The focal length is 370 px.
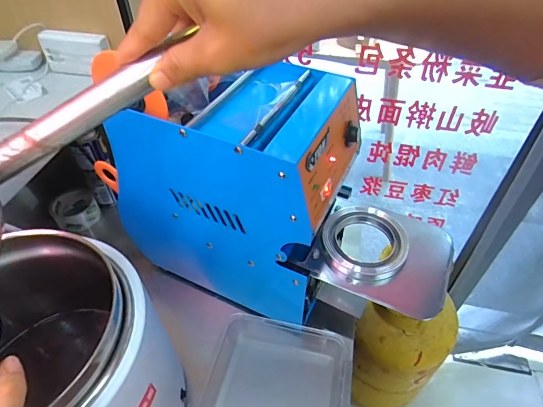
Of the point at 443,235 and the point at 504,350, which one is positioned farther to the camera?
the point at 504,350

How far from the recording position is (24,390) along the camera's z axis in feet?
0.86

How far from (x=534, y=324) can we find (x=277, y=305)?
1.20 meters

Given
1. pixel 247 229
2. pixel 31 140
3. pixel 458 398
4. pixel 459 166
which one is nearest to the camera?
pixel 31 140

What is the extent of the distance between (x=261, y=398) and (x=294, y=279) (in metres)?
0.20

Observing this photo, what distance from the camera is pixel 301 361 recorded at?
61.9 centimetres

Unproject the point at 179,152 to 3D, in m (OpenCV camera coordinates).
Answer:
(-0.116, -0.065, 0.475)

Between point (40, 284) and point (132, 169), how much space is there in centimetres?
19.1

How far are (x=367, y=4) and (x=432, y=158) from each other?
82.6cm

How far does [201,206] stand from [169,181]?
0.06 metres

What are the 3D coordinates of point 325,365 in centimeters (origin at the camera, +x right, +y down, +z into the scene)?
(8.8, 26.6, 61.2)

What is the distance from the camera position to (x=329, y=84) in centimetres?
48.6

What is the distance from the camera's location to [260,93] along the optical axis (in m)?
0.52

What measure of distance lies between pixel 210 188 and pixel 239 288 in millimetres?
228

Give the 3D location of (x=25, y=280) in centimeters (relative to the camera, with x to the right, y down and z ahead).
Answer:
(-31.5, 9.9, 48.9)

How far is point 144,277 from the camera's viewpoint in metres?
0.80

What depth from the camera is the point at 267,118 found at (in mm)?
454

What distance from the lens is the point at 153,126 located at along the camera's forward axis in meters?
0.46

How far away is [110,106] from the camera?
0.801ft

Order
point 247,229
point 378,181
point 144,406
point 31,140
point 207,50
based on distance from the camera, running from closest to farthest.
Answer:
point 207,50 → point 31,140 → point 144,406 → point 247,229 → point 378,181

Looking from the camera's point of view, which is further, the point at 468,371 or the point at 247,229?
the point at 468,371

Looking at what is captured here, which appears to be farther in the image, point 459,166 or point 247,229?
point 459,166

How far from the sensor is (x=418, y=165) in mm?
938
